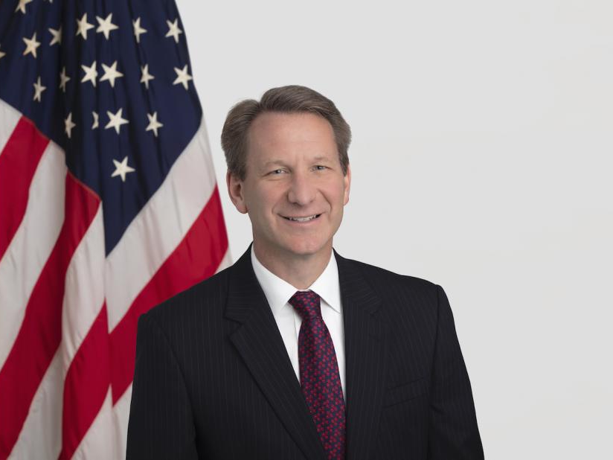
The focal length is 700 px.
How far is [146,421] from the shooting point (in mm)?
2060

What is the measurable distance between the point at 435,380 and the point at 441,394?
53 millimetres

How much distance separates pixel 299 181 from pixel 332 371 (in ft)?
1.88

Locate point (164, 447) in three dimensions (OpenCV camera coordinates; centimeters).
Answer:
(-41, 63, 203)

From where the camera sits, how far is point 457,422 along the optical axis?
228cm

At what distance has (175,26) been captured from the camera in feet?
11.8

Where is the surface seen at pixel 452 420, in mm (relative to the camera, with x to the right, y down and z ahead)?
(478, 622, 2279)

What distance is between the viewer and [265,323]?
211cm

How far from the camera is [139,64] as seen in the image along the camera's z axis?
11.7 feet

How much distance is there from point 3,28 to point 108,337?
1673mm

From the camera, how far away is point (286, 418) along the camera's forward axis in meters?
2.02

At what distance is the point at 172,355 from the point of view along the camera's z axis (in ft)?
6.75

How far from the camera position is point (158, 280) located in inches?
141

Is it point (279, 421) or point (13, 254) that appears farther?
point (13, 254)

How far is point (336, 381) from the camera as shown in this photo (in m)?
2.09

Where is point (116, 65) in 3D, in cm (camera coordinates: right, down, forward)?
(-96, -83, 353)

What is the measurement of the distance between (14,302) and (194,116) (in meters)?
1.30

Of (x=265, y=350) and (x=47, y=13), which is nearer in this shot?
(x=265, y=350)

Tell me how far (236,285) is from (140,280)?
150 cm

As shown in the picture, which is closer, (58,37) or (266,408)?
(266,408)

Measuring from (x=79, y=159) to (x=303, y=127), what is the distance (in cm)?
174
